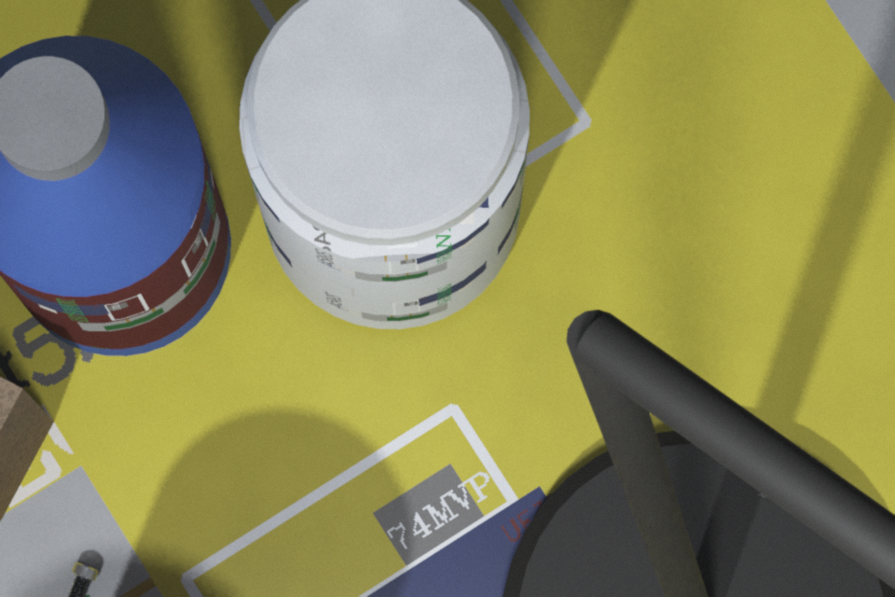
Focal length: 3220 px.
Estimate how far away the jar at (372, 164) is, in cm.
88.0
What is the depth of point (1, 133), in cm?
82.3
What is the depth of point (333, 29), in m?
0.872
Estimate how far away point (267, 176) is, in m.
0.873
